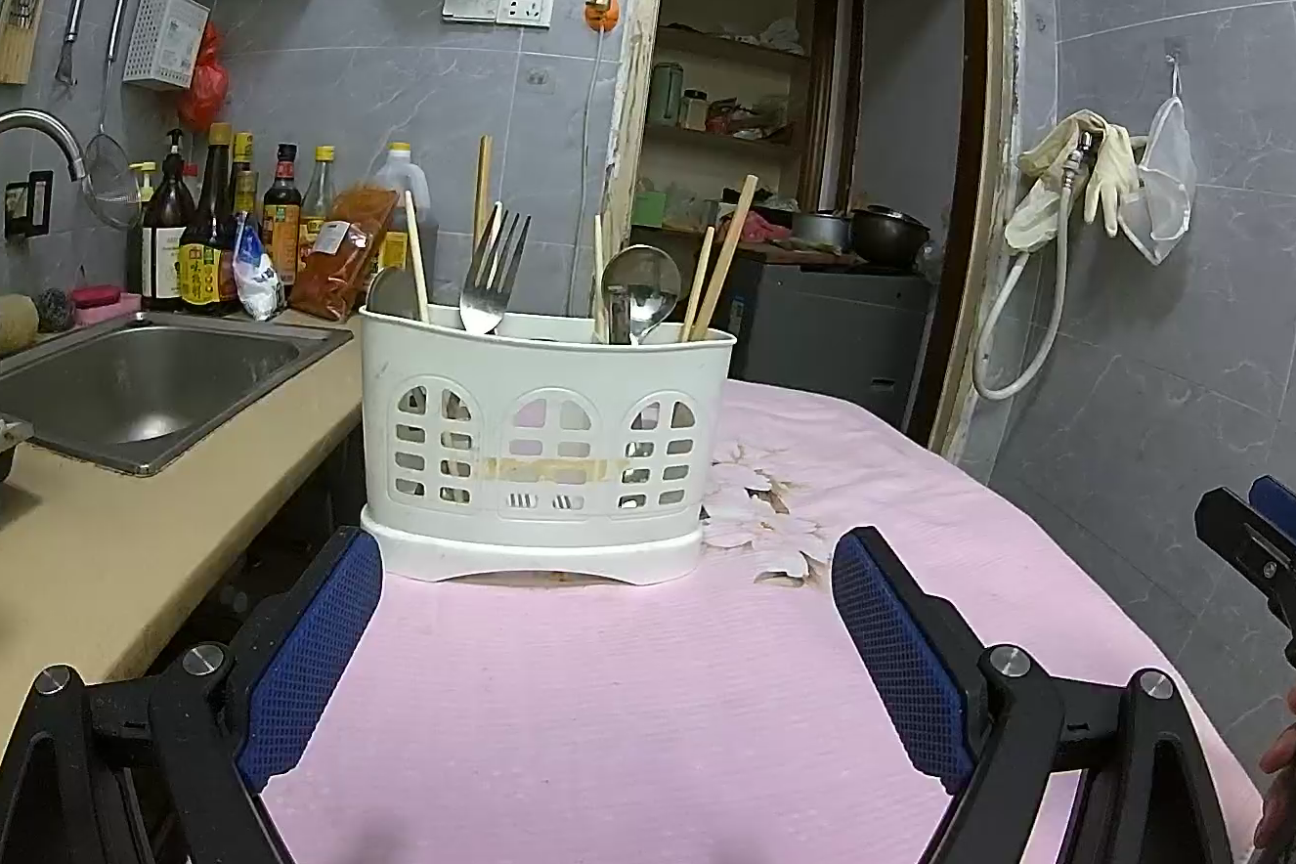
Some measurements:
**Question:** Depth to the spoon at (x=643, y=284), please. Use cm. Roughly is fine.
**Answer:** 31

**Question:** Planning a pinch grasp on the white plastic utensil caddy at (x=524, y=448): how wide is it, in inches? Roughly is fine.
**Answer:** 7

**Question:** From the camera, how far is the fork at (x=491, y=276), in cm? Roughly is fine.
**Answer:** 30

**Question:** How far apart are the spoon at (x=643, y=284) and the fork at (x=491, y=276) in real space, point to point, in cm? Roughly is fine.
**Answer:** 8

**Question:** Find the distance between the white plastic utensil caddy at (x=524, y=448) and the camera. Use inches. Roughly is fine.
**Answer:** 10

